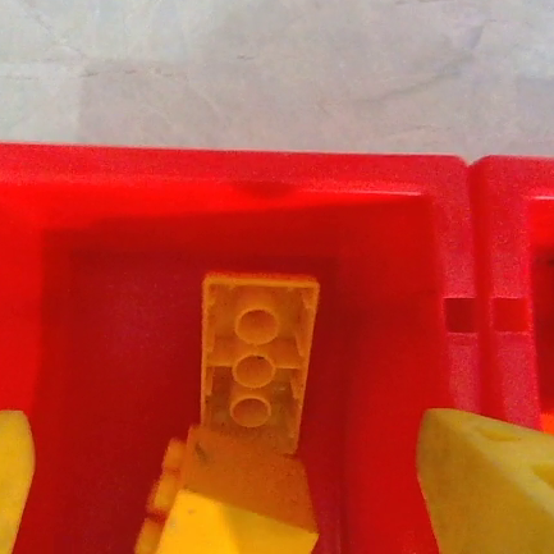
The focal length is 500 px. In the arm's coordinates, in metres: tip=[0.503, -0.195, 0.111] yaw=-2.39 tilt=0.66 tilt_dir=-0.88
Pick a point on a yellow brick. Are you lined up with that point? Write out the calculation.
Yellow brick: at (259, 364)
Where the gripper would land if it went straight down: (212, 406)
Offset right in the picture ≈ 0.014 m
Offset up in the picture ≈ 0.013 m
Picture right, in the arm's axes = (cos(yaw), sin(yaw)) = (cos(-2.39), sin(-2.39)) = (-0.731, -0.683)
Picture up, in the arm's axes = (-sin(yaw), cos(yaw)) = (0.683, -0.731)
Move = offset right × picture right + offset up × picture up = 0.014 × (-0.731, -0.683) + 0.013 × (0.683, -0.731) = (-0.001, -0.019) m
New position = tip + move = (0.503, -0.195) + (-0.001, -0.019) = (0.502, -0.214) m
Distance to move = √((-0.001)² + (-0.019)²) = 0.019 m
Lined up (within 0.02 m)? 0.019 < 0.02, so yes
